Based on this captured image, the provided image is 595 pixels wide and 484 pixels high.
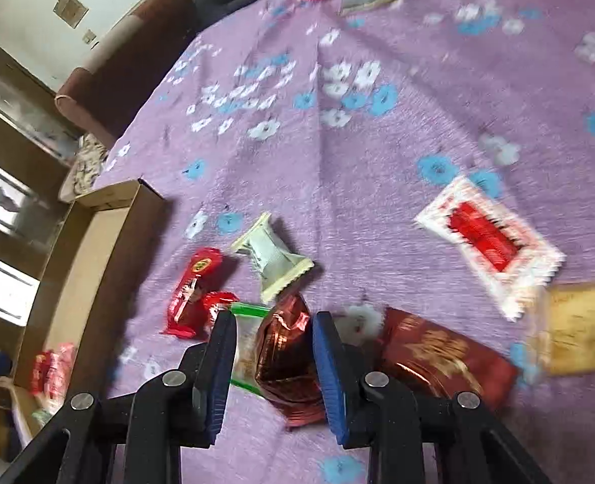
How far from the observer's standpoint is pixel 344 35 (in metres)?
0.25

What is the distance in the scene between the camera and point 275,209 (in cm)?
20.8

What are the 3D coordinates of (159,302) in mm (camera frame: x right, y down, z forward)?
(-107, 48, 223)

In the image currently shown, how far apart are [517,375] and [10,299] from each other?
11.109ft

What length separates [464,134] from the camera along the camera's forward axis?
0.15 metres

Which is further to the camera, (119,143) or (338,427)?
(119,143)

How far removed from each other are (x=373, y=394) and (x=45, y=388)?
1.339 ft

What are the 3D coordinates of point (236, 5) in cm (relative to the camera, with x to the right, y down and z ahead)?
(-26.4, -112.6, 114.5)

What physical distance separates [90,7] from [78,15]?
0.17 m

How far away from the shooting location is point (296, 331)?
0.381ft

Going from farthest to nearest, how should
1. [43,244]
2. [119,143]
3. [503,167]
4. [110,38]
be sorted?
[43,244] → [110,38] → [119,143] → [503,167]

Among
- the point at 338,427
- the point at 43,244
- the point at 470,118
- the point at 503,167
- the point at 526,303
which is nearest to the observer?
the point at 338,427

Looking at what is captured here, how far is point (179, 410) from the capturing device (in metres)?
0.07

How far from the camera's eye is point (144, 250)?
0.26m

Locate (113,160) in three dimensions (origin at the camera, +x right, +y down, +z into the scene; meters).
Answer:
(-0.290, -0.129, 0.418)

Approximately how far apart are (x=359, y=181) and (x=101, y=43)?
1.54m

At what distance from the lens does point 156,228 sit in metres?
0.27

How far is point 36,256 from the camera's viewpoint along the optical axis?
218.0 centimetres

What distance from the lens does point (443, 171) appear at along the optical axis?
15.9 cm

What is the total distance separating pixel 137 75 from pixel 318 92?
1391 millimetres

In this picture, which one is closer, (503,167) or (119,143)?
(503,167)

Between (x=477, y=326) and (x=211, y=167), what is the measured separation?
245 mm

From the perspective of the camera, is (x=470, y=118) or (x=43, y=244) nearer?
(x=470, y=118)
